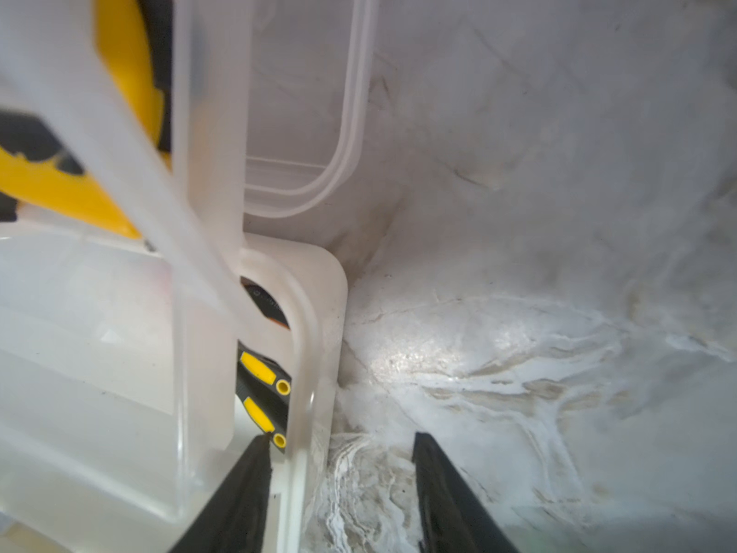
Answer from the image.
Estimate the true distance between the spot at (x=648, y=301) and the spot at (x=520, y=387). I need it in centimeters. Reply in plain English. From the spot at (x=648, y=301) to the spot at (x=520, y=387) it is 6.0 centimeters.
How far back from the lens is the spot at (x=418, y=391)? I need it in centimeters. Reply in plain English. The spot at (x=418, y=391) sits 16.4 centimeters from the camera.
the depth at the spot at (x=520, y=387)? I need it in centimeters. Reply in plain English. The spot at (x=520, y=387) is at a depth of 15.3 centimeters.
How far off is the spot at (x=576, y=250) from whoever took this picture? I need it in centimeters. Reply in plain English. Measured from the camera, the spot at (x=576, y=250) is 13.6 centimeters away.
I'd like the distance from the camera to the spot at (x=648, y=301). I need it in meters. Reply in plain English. The z-distance from the camera to the spot at (x=648, y=301) is 0.135 meters.
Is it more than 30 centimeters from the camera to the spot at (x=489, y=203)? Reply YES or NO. NO.
